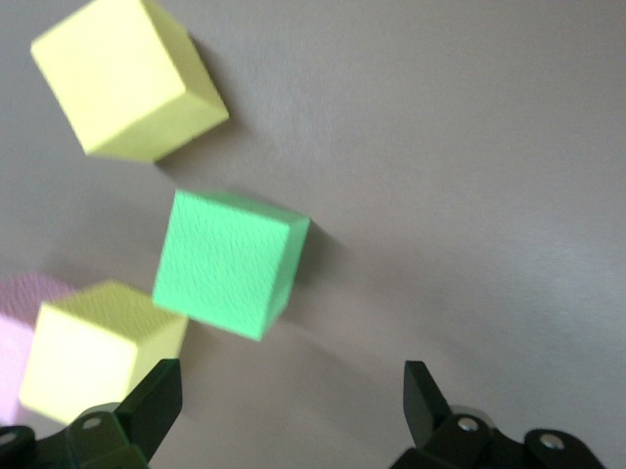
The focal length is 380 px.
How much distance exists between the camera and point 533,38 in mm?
210

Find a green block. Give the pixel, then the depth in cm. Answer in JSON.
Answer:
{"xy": [231, 264], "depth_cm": 18.8}

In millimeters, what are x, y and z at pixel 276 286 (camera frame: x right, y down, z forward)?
(-21, 25, 196)

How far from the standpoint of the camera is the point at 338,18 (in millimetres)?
223

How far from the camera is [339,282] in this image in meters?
0.242

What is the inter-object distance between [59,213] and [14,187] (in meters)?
0.038

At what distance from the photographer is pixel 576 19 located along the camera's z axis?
0.677ft

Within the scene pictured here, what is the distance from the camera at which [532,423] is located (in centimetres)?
23.6

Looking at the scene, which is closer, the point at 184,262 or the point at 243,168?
the point at 184,262

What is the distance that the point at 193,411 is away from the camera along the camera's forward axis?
26.7 centimetres

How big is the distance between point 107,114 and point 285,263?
11.7 cm

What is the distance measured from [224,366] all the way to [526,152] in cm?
23.5

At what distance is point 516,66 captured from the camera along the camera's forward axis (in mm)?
213

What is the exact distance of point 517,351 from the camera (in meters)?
0.232

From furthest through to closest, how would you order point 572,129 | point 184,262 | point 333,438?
point 333,438 → point 572,129 → point 184,262

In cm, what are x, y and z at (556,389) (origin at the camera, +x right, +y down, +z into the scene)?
(14.8, 9.3, 23.1)

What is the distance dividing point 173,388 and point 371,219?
145 mm

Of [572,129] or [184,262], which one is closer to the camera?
[184,262]
